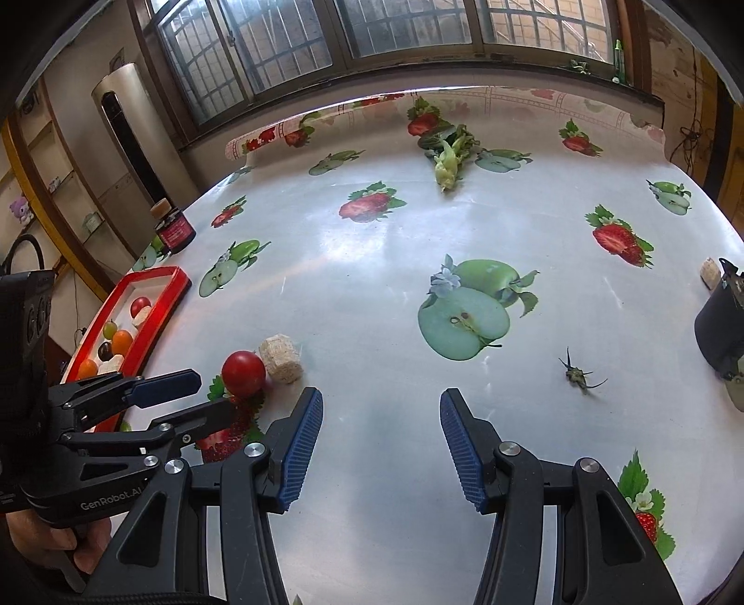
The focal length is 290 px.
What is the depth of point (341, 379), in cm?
17.6
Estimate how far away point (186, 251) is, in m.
0.373
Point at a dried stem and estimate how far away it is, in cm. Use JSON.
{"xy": [576, 375], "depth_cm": 13.9}
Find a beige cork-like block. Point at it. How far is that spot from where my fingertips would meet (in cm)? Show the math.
Where the fingertips would meet: at (381, 399), depth ≈ 12.9 cm
Beige cork-like block: at (281, 361), depth ≈ 16.9 cm
Ahead = object depth - fingertip depth = 16.9 - 12.9 = 4.0 cm
Right of the fingertips ≈ -6.2 cm
Down from the fingertips ≈ -1.1 cm
Straight-line distance = sqrt(ahead^2 + right^2 + down^2) = sqrt(4.0^2 + (-6.2)^2 + (-1.1)^2) = 7.5 cm
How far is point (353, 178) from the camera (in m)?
0.356
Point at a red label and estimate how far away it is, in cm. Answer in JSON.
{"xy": [176, 231], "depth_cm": 36.0}
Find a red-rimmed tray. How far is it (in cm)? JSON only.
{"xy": [158, 321], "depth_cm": 24.9}
